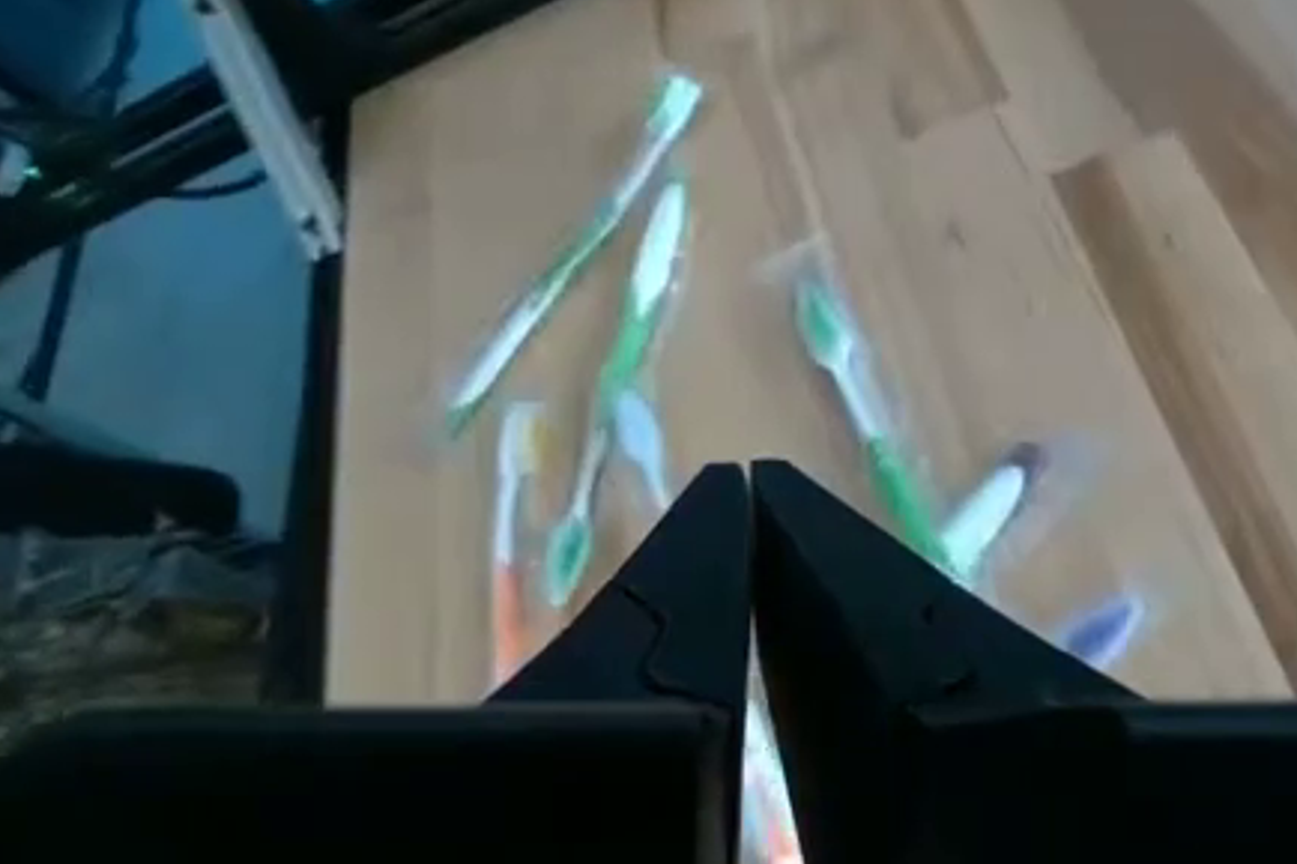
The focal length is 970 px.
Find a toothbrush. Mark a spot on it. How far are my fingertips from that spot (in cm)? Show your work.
Where the fingertips would meet: at (763, 493), depth ≈ 10.9 cm
Toothbrush: at (679, 100), depth ≈ 42.6 cm
Ahead = object depth - fingertip depth = 42.6 - 10.9 = 31.7 cm
Right of the fingertips ≈ -0.6 cm
Down from the fingertips ≈ -11.8 cm
Total distance = √(ahead² + right² + down²) = √(31.7² + (-0.6)² + (-11.8)²) = 33.8 cm
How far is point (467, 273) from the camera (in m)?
0.443
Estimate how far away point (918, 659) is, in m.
0.062
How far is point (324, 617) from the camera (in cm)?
38.5
